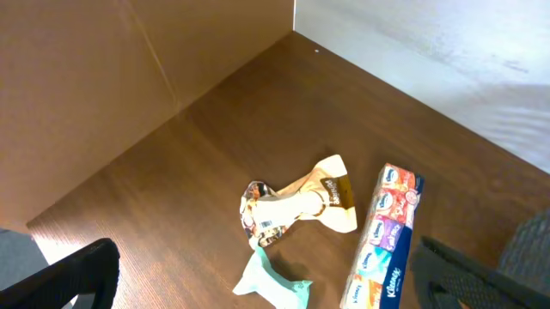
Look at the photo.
Scanning sideways across the image, starting from which edge, left or right, would the colourful tissue pack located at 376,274 turn up later?
left
Suppose this photo were printed on window glass so it reads correctly from indoors. Seen from indoors, is the colourful tissue pack to the left or right of the teal packet located at 285,293?
right
If the picture loses rows of pixels from its bottom, does the colourful tissue pack outlast the beige snack packet located at 315,198?
no
